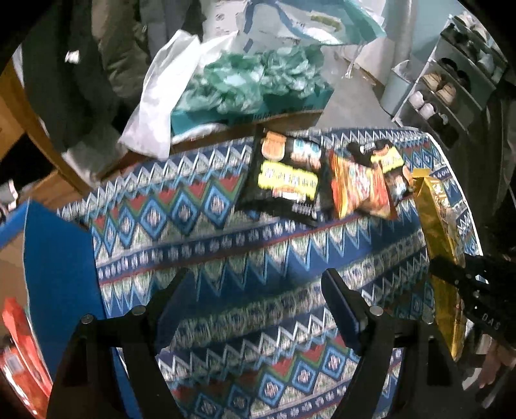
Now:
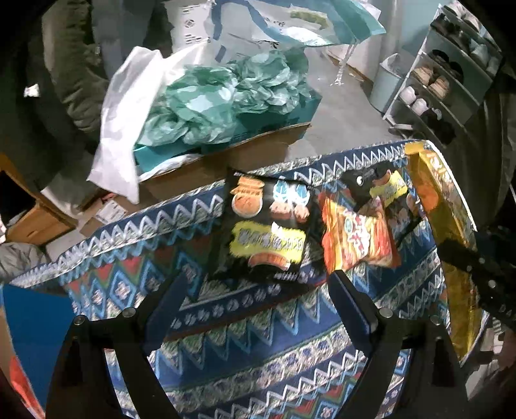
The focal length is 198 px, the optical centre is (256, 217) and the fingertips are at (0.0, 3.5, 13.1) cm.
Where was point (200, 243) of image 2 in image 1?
[230, 181]
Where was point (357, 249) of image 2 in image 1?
[360, 192]
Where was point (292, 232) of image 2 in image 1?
[308, 174]
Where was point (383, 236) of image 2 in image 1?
[381, 186]
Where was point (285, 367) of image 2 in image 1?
[297, 301]
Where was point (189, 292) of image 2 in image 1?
[216, 221]
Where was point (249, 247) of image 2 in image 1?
[274, 181]
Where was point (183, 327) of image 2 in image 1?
[206, 254]
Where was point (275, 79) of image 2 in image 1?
[296, 68]
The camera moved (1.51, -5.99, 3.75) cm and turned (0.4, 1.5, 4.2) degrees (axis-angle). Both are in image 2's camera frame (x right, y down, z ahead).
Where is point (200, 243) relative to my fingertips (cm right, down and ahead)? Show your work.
Same point in image 1: (230, 181)
Lens distortion: small
With the camera's turn undone = (230, 181) rotated by (-0.4, -1.5, -4.2) degrees = (222, 184)
Parallax in y = 184 - 243 = -59 px
Pixels from centre = 184 - 217 = -33 px
Depth = (focal length * move down - pixels from centre * move ahead) / parallax = (198 * (-5.99) - (-33) * 3.75) / (-59) = (-1186.02 - (-123.75)) / (-59) = -1062.27 / (-59) = 18.0 cm
Right of the camera: about -5.3 cm
Down from the camera: about 2.5 cm
Offset = (right, down, depth) - fingertips = (-5.3, 2.5, 18.0) - (0.0, 3.5, 13.1) = (-5.3, -1.0, 4.9) cm
Between the fingers? no
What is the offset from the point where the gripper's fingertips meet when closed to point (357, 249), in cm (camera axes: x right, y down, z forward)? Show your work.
Same point in image 1: (360, 192)
Lens distortion: too large to triangulate
Depth by eye: about 15.1 cm
Right of the camera: about 8.6 cm
Down from the camera: about 2.8 cm
Offset = (right, down, depth) - fingertips = (8.6, 2.8, 15.1) - (0.0, 3.5, 13.1) = (8.6, -0.7, 2.0) cm
Between the fingers? no
